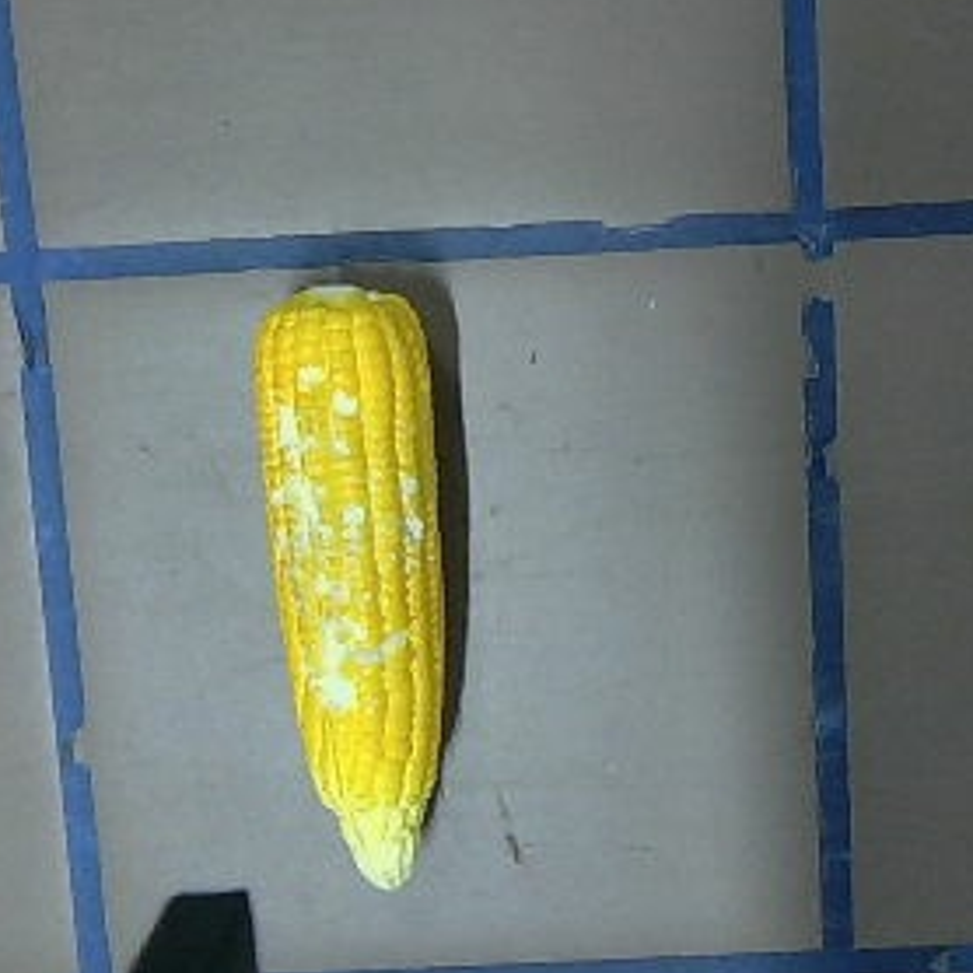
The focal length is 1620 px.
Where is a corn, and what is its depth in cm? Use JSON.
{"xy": [341, 372], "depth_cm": 44.1}
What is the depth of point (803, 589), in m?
0.499
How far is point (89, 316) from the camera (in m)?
0.488
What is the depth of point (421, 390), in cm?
45.9
